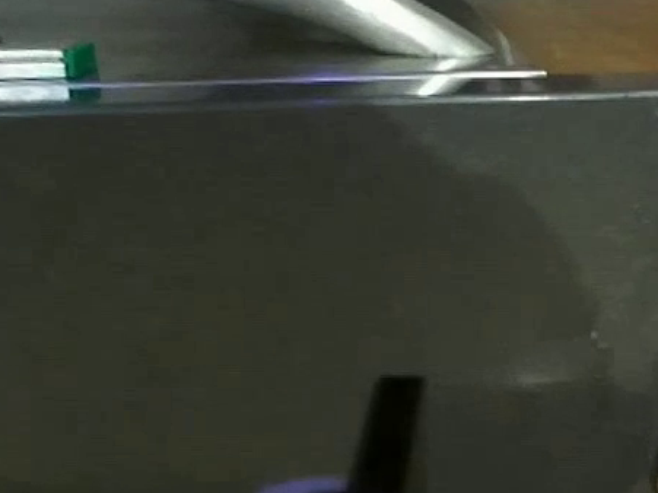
Measured from the camera, the spot at pixel (283, 121) sits behind the spot at pixel (378, 413) by 17.8 cm.
The range from the camera to the spot at pixel (194, 353) is 34.0 cm.
The spot at pixel (320, 416) lies at roughly 34.4 cm from the camera.
